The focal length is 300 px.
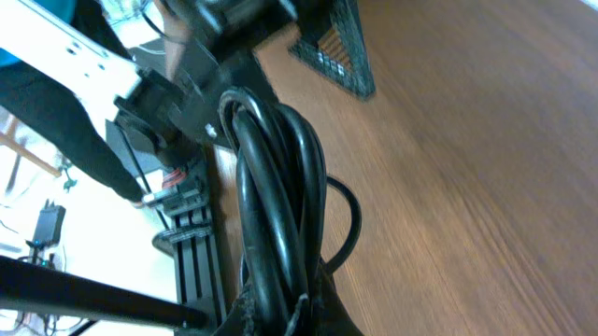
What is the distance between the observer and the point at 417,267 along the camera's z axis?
1.211 ft

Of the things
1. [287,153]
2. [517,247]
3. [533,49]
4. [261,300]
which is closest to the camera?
[261,300]

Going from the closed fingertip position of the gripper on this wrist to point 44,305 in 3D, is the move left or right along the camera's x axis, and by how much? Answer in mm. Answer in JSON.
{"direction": "left", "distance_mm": 147}

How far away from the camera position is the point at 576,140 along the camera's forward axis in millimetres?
422

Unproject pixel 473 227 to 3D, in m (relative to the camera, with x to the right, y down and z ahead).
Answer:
(0.225, 0.076, 0.383)

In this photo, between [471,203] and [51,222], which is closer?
[471,203]

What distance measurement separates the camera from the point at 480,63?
523mm

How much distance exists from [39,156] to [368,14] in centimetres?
203.8

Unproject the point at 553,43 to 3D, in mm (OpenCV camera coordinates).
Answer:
(446, -216, 521)

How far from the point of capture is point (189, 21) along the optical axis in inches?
6.57

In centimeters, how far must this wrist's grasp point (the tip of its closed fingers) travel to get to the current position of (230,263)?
34.0

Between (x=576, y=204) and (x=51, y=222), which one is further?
(x=51, y=222)

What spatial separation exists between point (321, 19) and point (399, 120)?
312 mm

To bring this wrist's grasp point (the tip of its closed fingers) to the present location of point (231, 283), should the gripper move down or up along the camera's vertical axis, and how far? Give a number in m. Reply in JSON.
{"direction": "down", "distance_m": 0.116}

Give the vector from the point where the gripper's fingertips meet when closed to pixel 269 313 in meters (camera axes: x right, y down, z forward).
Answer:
(-0.005, -0.004, -0.032)

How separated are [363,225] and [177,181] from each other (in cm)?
27.4

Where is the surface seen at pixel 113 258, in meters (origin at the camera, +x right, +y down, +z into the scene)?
(-0.620, 0.307, 1.019)

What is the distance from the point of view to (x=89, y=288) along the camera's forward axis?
20.5 centimetres

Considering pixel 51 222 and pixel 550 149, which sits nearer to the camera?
pixel 550 149

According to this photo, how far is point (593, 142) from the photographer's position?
416 mm

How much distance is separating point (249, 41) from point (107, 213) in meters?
1.611

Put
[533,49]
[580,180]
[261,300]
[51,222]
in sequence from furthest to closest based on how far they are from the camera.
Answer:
[51,222], [533,49], [580,180], [261,300]

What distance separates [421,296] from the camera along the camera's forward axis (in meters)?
0.352

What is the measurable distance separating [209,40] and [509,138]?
18.00 inches

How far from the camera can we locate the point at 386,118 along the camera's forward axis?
1.622 feet

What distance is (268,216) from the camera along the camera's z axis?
76 mm

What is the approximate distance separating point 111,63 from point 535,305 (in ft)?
1.770
